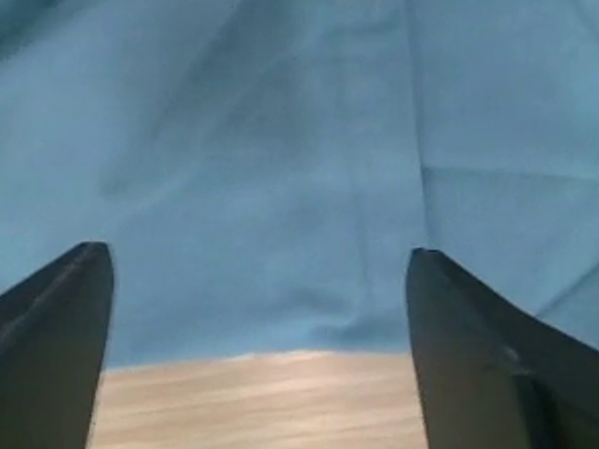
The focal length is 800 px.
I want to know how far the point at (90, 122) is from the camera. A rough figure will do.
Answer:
23 centimeters.
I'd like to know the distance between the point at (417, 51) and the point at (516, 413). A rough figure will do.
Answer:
20 centimeters.
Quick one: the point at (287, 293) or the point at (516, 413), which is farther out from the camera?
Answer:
The point at (287, 293).
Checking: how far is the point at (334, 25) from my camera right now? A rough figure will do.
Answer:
26 centimeters.
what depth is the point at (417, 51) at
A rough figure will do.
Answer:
26 centimeters.
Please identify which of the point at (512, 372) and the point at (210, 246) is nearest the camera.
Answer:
The point at (512, 372).
